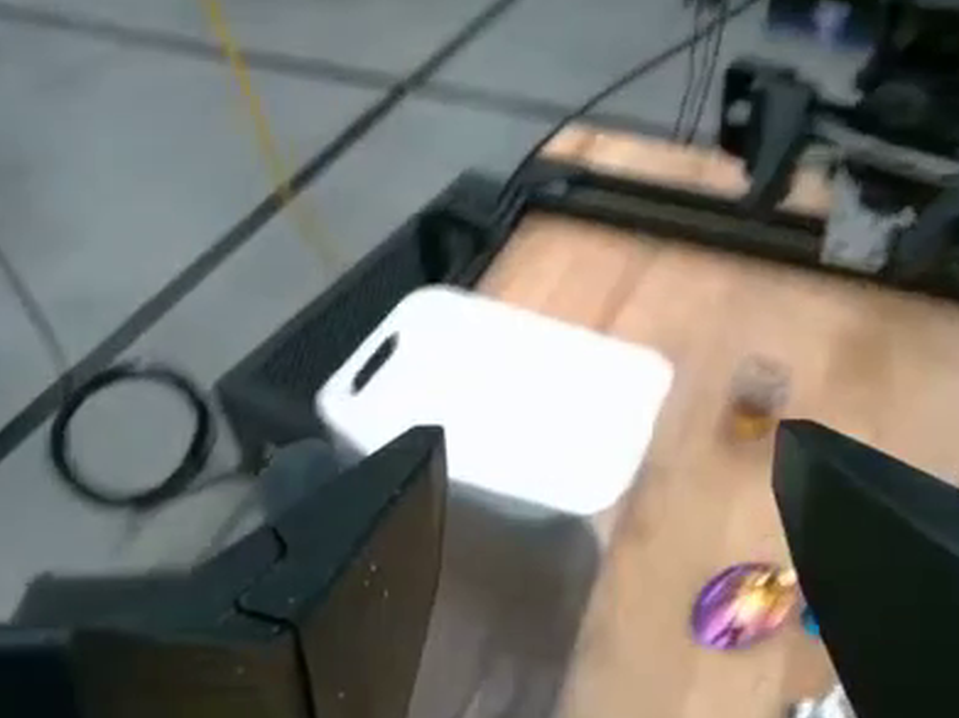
Taken left-right from the claw, the white cutting board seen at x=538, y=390 is located 0.007 m to the left.
The forward offset of the white cutting board from the gripper's fingertips along the gripper's axis is 0.364 m.
